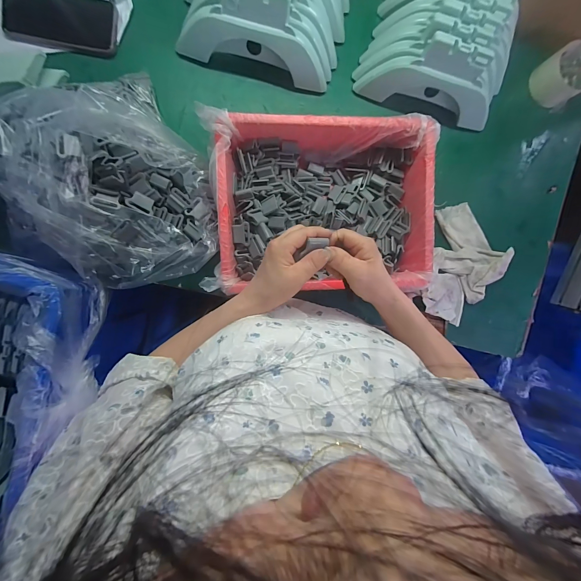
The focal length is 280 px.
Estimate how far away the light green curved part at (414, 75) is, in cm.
47.4
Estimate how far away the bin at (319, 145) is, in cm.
47.8
